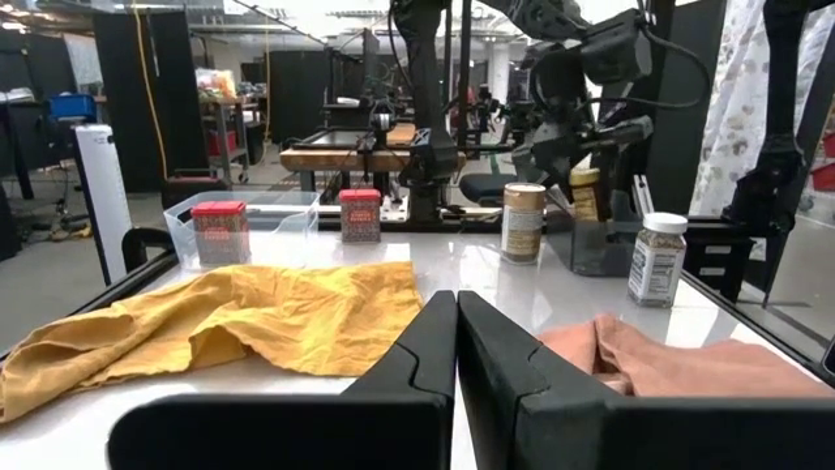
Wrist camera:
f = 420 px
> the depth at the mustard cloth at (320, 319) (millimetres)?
455 millimetres.
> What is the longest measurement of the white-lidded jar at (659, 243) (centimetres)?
11.1 centimetres.
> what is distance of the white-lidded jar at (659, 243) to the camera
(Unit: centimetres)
47.7 centimetres.
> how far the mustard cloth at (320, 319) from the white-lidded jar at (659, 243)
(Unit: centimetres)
38.9 centimetres.
